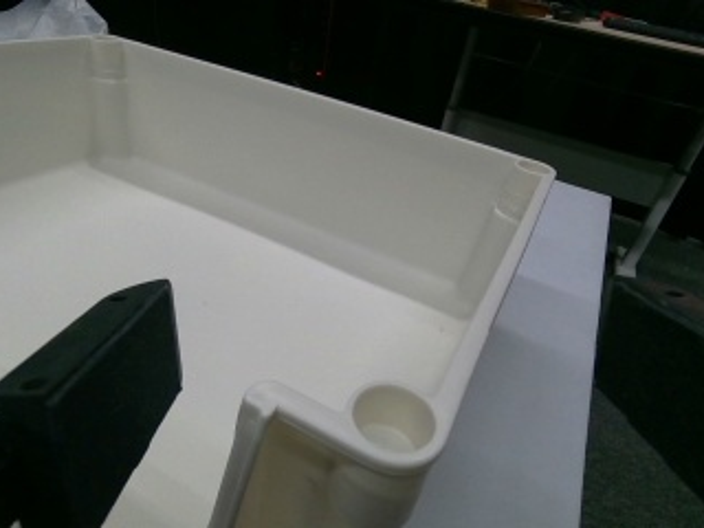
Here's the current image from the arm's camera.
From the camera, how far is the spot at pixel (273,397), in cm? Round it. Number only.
9
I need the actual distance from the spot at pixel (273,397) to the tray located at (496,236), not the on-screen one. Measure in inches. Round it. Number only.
7
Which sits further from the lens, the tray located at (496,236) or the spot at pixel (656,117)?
spot at pixel (656,117)
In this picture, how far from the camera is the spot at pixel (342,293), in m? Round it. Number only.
0.25
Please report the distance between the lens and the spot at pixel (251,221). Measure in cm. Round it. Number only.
30
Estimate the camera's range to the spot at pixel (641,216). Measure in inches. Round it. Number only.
89
